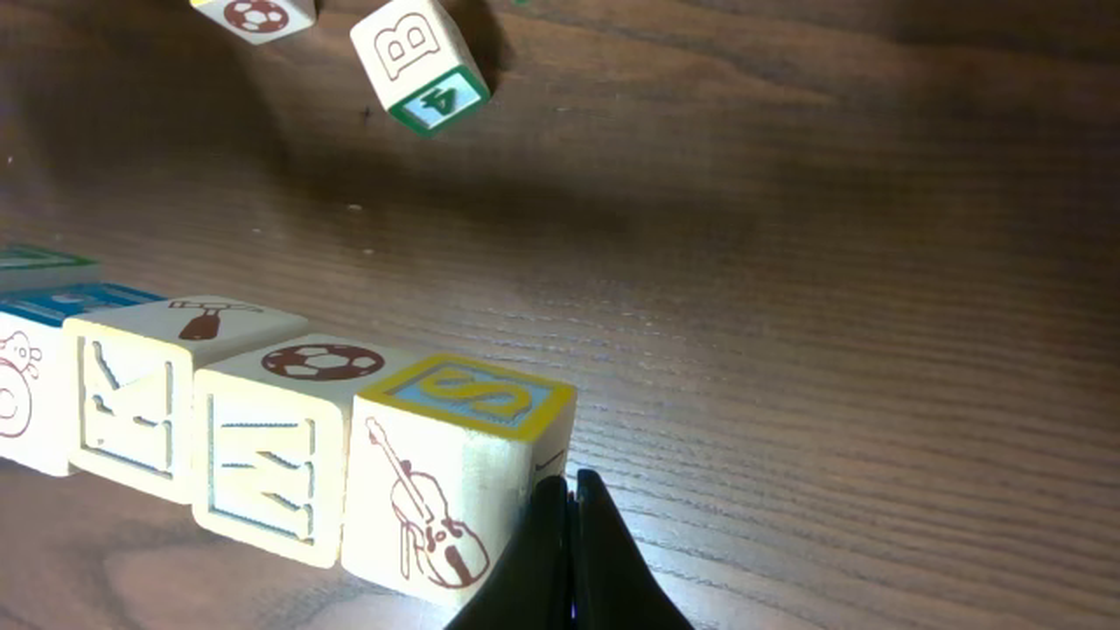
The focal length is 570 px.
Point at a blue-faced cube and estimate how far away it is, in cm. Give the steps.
Pixel: (429, 86)
Endpoints: (373, 87), (462, 42)
Apparent span = √((462 − 373)² + (87 − 42)²) = 100 px
Actual span ≈ 3.1 cm
Depth = focal length × actual span ÷ apparent span = 570 × 3.1 ÷ 100 = 17.7 cm
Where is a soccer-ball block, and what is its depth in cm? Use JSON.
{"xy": [263, 27], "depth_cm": 21.0}
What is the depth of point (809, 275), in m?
0.18
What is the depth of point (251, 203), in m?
0.22
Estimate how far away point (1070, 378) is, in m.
0.16
